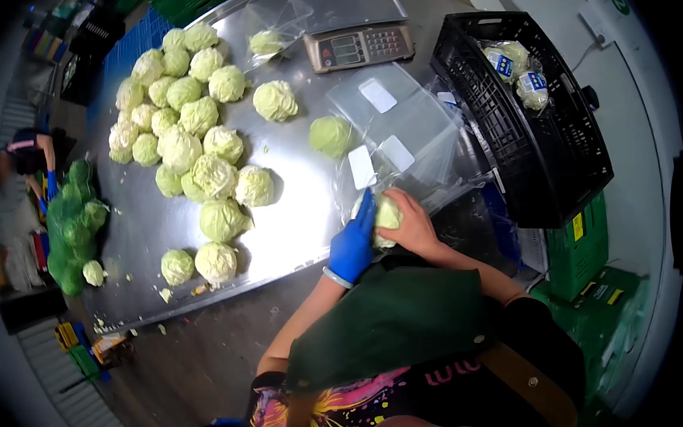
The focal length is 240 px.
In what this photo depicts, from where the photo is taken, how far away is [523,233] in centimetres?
115.8

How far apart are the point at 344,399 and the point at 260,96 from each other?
0.681 m

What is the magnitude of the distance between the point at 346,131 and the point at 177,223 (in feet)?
2.185

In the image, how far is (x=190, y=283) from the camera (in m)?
0.733

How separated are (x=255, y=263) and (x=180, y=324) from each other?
1722mm

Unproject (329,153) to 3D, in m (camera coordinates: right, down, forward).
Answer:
(-0.029, -0.157, 0.623)

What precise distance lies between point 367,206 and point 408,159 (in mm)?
296

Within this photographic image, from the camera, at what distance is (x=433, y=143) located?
68.0cm

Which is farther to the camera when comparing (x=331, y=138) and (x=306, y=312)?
(x=331, y=138)

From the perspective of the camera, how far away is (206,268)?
0.606 metres

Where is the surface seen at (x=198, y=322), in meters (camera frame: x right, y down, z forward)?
(-1.155, 0.908, 1.606)

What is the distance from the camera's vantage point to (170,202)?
29.22 inches

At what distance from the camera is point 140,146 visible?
0.627 m

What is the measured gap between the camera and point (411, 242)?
44.4cm

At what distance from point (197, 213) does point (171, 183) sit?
14.2 centimetres

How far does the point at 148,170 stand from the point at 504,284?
1.171 metres

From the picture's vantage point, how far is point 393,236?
464 mm

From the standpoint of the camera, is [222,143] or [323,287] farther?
[222,143]

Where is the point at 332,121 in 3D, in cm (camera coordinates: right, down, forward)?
(-2.0, -23.3, 58.6)

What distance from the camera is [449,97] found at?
2.192 feet
